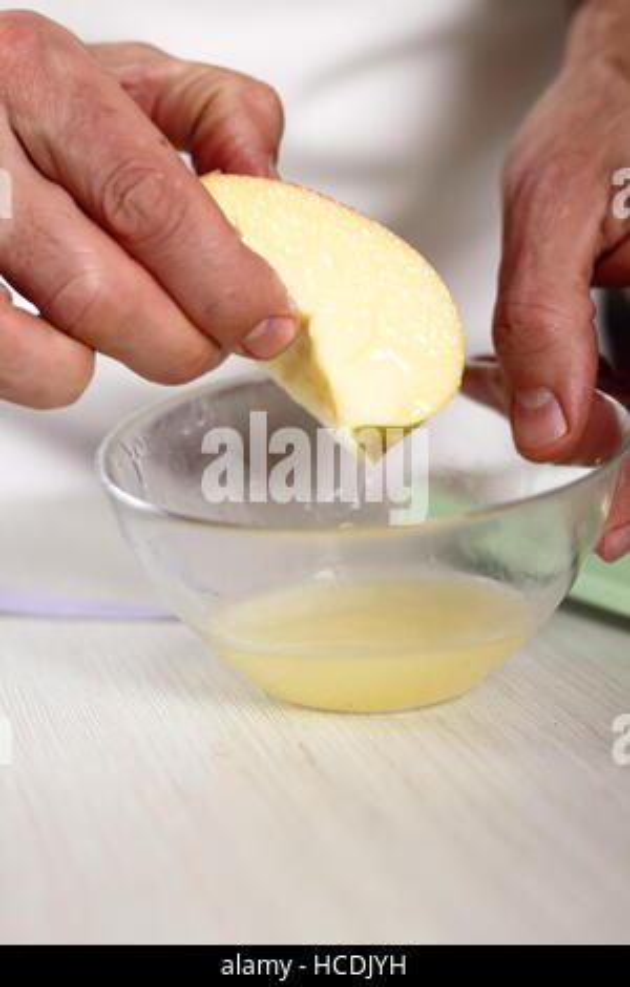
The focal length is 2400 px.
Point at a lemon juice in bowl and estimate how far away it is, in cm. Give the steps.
Location: (372, 641)
Edge pixels: (213, 649), (528, 633)
Size in pixels = sqrt((528 - 213)^2 + (649 - 633)^2) = 315 px
True size ≈ 7.2 cm
Depth = focal length * true size / size in pixels = 2400 * 7.2 / 315 = 54.9 cm
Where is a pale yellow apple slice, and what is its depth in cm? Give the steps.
Location: (349, 307)
Edge pixels: (236, 175), (429, 416)
Size in pixels = sqrt((429 - 236)^2 + (416 - 175)^2) = 309 px
True size ≈ 6.9 cm
Depth = focal length * true size / size in pixels = 2400 * 6.9 / 309 = 53.6 cm
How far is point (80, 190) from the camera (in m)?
0.519
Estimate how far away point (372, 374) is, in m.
0.530
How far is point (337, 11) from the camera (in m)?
0.717
